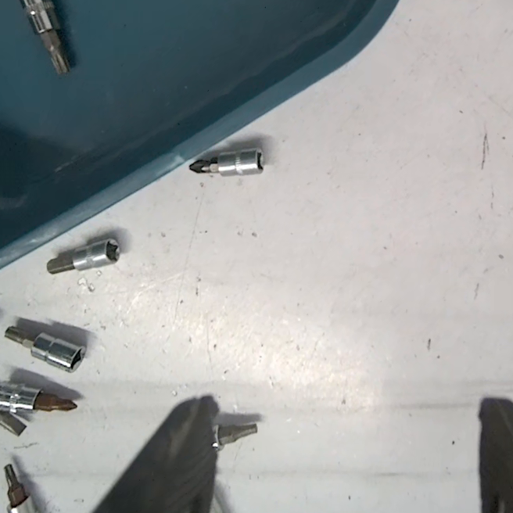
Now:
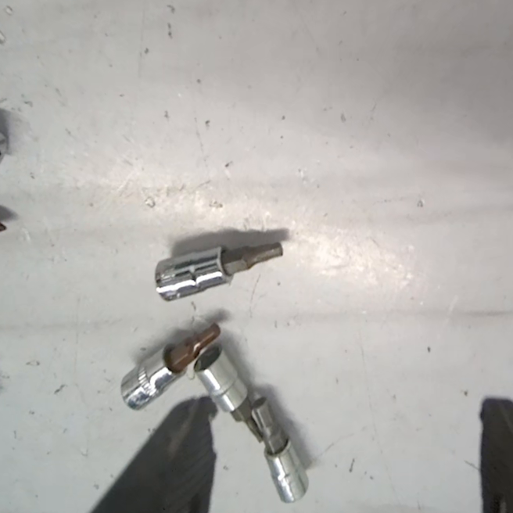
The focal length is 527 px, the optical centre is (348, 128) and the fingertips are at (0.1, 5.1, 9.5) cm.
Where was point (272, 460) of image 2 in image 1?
out of view
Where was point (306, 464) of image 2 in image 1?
out of view
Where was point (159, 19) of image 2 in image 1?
[191, 284]
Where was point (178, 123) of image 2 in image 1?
[197, 345]
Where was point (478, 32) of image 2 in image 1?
[376, 304]
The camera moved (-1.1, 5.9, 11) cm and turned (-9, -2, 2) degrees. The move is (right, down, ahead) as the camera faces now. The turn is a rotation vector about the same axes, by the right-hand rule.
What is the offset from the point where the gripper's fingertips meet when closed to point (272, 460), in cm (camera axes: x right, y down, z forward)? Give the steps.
In image 1: out of view, so can't triangulate
Depth by eye ≈ 17.3 cm
Right of the camera ≈ -2.5 cm
Down from the camera ≈ 10.2 cm
From the fingertips = (right, down, depth) − fingertips = (-2.5, 10.2, 17.3) − (0.1, 5.1, 9.5) = (-2.6, 5.1, 7.8) cm
Would the fingertips close on that exact spot? no
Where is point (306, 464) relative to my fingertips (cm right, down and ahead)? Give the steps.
In image 1: out of view, so can't triangulate
Depth by eye ≈ 18.1 cm
Right of the camera ≈ -1.4 cm
Down from the camera ≈ 10.8 cm
From the fingertips = (right, down, depth) − fingertips = (-1.4, 10.8, 18.1) − (0.1, 5.1, 9.5) = (-1.5, 5.7, 8.6) cm
Would the fingertips close on that exact spot? no
